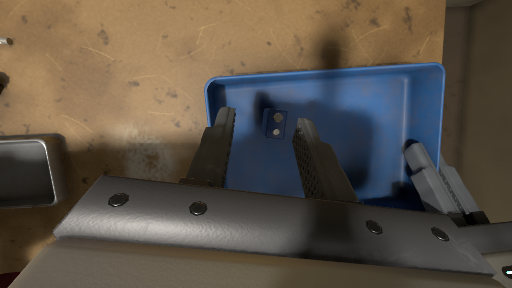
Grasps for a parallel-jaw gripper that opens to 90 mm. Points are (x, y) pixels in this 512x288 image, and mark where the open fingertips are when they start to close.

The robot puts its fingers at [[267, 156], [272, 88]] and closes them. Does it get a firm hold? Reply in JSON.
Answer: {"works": true}

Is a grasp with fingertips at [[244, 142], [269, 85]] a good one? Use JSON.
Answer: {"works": false, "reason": "slips"}

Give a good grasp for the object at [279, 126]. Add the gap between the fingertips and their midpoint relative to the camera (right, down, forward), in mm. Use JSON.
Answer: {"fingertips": [[252, 122], [291, 124]], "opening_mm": 40, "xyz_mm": [16, -21, 218]}

